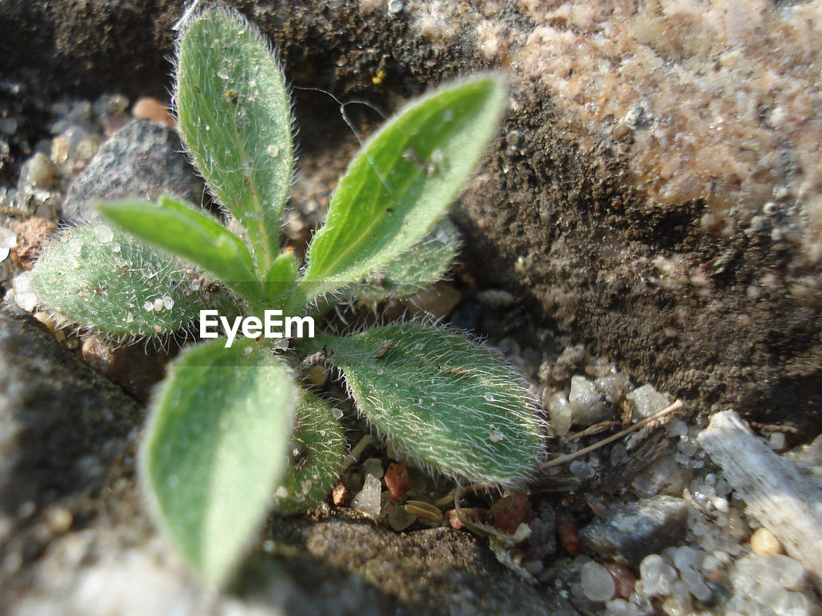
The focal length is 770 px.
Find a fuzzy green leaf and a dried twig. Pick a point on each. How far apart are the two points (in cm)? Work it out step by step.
Fuzzy green leaf: pixel (237, 122), depth ≈ 4.8 cm
Dried twig: pixel (614, 437), depth ≈ 4.8 cm
Offset across the image ≈ 3.1 cm
Depth offset = 4.8 − 4.8 = 0.0 cm
Total distance = √(offset across the image² + depth offset²) = √(3.1² + 0.0²) = 3.1 cm
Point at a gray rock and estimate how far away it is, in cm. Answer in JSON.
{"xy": [134, 170], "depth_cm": 5.2}
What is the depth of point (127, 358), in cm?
4.8
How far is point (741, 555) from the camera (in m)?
0.04
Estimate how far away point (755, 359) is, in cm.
4.5
